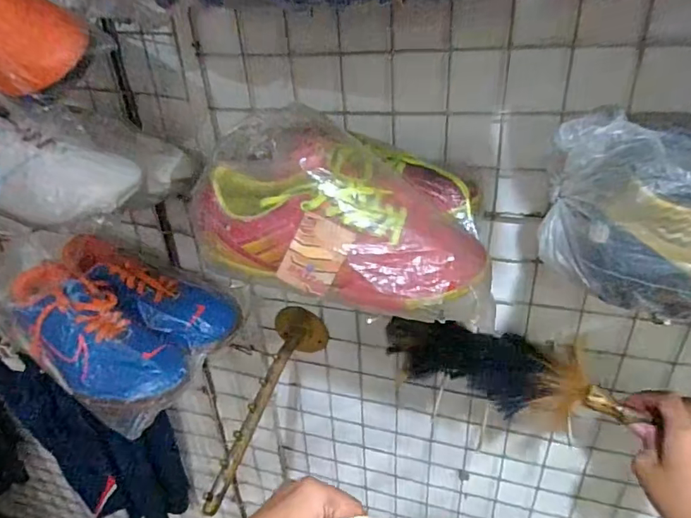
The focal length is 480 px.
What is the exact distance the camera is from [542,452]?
63.2 centimetres

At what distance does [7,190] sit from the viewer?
41.7 centimetres

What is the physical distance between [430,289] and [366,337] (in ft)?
1.052

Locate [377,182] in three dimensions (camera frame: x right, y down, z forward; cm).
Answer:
(2.7, -6.5, 40.7)

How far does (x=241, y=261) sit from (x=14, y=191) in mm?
216

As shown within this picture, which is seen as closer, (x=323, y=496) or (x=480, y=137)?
(x=323, y=496)

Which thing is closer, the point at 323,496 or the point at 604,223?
the point at 604,223

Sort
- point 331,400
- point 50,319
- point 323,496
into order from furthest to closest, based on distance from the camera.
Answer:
point 331,400 > point 50,319 > point 323,496

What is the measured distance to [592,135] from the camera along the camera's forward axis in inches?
12.20

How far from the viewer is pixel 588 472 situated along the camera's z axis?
2.052ft

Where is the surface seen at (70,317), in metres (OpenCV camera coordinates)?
(-0.288, 0.061, 0.503)

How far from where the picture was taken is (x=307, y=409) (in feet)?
2.425

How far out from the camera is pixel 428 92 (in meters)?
0.439

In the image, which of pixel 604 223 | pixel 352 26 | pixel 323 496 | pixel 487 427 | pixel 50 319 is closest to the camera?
pixel 604 223

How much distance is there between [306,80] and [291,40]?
37 mm

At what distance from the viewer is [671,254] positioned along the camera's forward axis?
27.4 cm

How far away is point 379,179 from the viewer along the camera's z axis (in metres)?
0.405

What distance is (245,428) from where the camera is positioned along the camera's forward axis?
542mm

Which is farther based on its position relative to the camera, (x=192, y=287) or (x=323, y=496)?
(x=192, y=287)

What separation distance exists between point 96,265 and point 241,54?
0.983ft

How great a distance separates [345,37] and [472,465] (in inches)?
23.14

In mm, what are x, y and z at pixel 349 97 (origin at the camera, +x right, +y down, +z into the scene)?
(4, -155, 461)

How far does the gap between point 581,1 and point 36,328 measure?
0.603m
